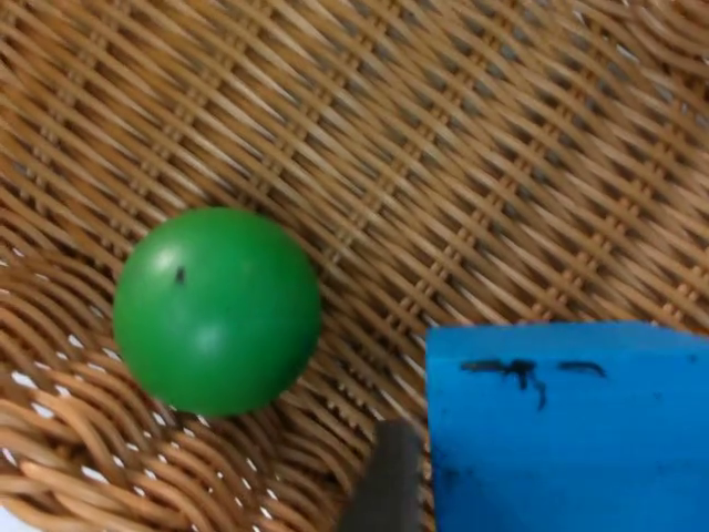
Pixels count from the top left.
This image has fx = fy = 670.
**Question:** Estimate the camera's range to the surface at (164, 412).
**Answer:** Roughly 15.6 cm

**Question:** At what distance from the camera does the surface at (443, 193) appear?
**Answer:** Roughly 16.8 cm

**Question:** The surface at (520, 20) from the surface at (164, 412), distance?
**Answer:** Roughly 12.8 cm

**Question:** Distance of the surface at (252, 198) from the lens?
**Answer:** Roughly 17.1 cm

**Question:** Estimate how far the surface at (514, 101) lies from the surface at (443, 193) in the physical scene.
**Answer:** Roughly 2.8 cm

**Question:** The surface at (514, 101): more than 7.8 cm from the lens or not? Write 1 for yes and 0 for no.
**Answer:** 1

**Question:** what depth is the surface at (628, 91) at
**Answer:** Roughly 16.6 cm

